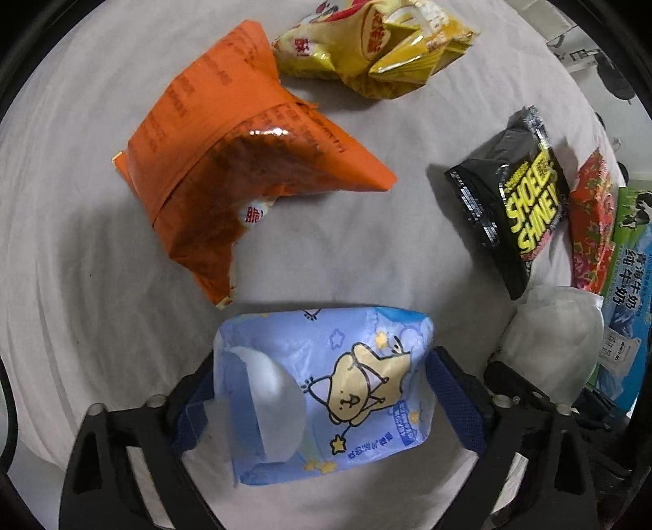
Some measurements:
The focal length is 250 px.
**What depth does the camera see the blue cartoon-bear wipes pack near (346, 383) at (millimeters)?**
88 millimeters

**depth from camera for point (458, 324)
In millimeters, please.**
116 millimeters

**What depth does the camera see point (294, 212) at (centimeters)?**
9.4 centimeters

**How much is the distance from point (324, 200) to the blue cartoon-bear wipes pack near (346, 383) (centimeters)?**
7.1 centimeters

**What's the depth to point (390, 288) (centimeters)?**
10.5 centimeters

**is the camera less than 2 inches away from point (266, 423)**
No

